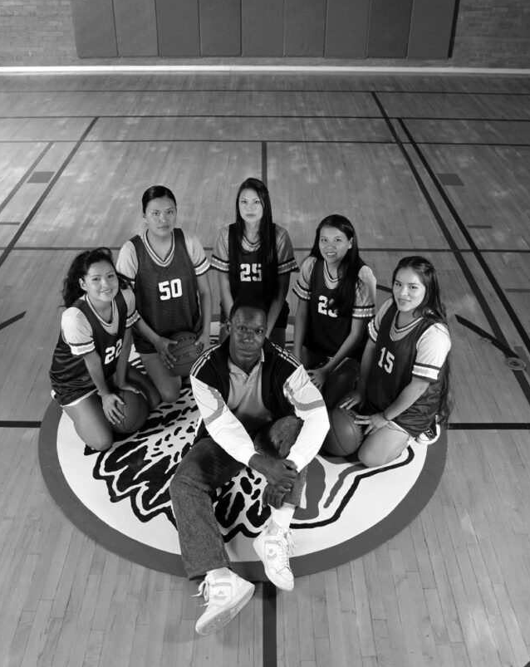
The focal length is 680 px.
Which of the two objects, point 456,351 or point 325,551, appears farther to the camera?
point 456,351

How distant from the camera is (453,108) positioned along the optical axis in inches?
355

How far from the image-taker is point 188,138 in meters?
7.97

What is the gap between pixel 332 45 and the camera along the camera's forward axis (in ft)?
33.6

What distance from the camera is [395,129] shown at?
8.33 metres

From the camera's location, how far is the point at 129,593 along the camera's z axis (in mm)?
2766

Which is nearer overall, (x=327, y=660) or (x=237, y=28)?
(x=327, y=660)

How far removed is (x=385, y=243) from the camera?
570cm

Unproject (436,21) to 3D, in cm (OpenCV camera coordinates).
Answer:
(251, -458, 1013)

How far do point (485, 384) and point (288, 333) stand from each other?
4.02ft

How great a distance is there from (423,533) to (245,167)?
497 centimetres

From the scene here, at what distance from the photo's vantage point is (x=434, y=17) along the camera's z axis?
10.1m

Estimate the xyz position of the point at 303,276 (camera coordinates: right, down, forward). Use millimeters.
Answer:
(199, -295, 3518)

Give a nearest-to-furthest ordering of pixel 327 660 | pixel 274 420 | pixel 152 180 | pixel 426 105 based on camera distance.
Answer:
pixel 327 660 < pixel 274 420 < pixel 152 180 < pixel 426 105

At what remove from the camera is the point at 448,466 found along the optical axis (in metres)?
3.43

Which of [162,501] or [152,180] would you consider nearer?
[162,501]

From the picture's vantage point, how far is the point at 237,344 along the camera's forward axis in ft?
9.07

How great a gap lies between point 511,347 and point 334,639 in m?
2.45

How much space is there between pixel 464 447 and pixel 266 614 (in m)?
1.45

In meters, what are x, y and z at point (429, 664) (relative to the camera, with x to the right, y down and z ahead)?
(0.62, 1.25, 2.55)

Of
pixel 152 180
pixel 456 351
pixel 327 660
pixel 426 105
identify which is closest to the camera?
pixel 327 660

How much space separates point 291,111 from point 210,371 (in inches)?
265

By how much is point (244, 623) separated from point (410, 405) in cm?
120
